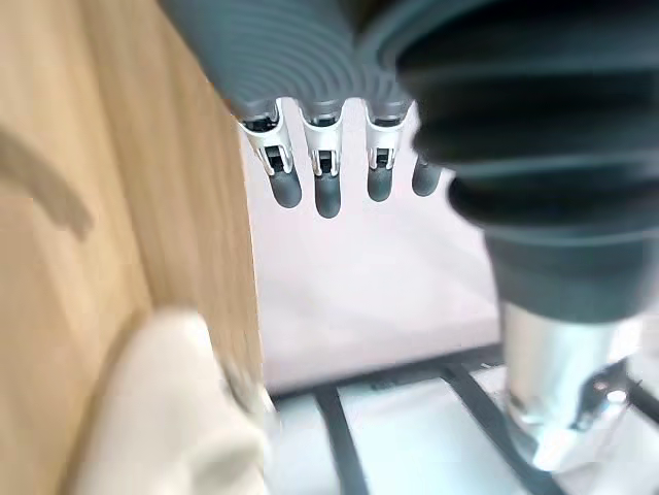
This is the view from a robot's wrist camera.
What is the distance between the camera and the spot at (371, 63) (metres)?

Its depth is about 0.062 m.

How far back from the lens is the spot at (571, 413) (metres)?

Close to 0.073 m.

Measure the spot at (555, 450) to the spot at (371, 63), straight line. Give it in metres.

About 0.122 m.

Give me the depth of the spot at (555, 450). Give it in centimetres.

Its depth is about 9.7 cm.

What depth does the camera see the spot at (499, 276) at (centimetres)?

About 6.5 cm from the camera.

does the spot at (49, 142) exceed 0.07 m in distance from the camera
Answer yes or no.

Yes.

